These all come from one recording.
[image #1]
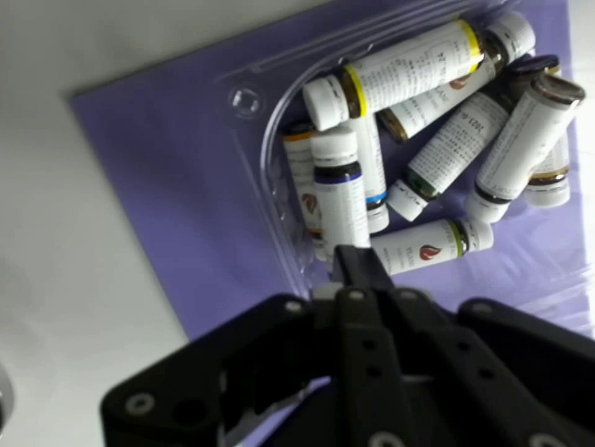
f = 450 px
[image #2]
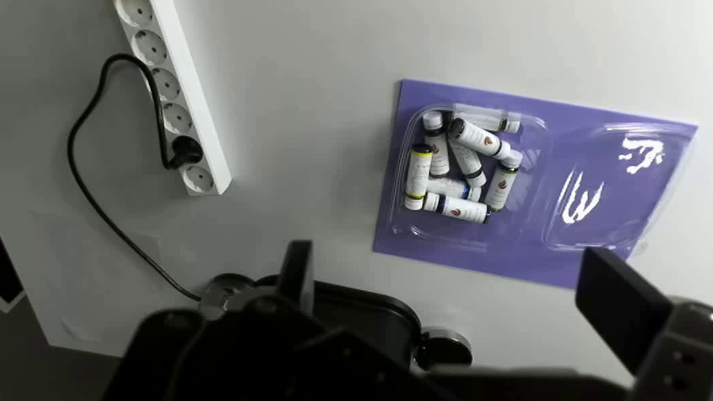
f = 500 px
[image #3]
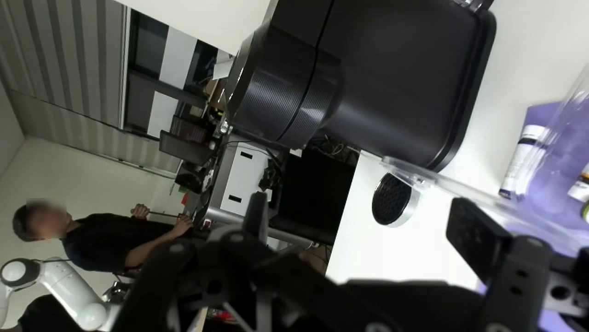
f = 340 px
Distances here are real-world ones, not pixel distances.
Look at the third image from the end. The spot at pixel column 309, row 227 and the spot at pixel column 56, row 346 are 18.8 centimeters apart.
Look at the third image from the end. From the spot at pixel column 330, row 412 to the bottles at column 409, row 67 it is 15.5 centimeters.
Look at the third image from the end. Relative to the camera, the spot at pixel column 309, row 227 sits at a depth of 25.5 centimeters.
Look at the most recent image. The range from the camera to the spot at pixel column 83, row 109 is 340.5 centimeters.
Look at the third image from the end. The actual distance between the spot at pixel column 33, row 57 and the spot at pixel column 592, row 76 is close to 29.3 centimeters.
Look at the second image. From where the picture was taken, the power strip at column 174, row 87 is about 56.9 centimeters away.
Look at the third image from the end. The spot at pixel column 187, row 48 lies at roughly 23.0 centimeters from the camera.
